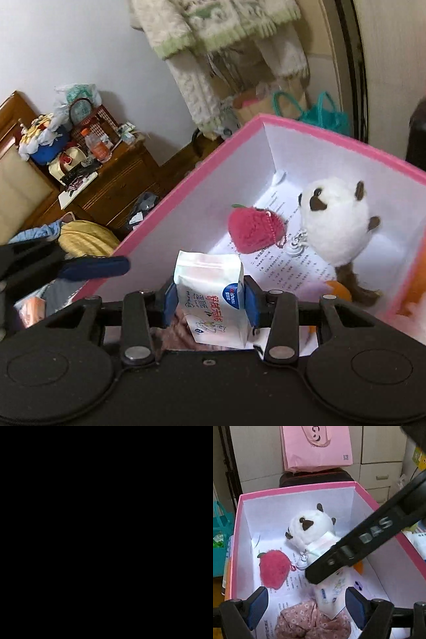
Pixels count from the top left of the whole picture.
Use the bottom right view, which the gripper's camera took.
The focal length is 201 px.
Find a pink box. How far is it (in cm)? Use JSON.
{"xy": [297, 490], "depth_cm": 32.3}
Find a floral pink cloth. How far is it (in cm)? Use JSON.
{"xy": [313, 628], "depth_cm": 19.7}
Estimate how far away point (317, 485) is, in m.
0.323
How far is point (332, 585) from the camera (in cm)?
19.4
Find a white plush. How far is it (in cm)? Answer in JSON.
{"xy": [310, 529], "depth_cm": 31.2}
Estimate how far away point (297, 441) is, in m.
0.808
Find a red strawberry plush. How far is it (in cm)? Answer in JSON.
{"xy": [274, 568], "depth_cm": 27.9}
